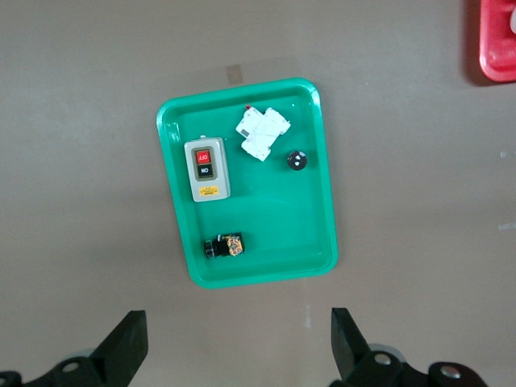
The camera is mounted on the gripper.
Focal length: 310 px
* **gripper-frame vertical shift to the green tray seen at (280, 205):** Up by 12 millimetres.
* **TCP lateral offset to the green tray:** Right by 44 millimetres.
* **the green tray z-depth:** 550 millimetres.
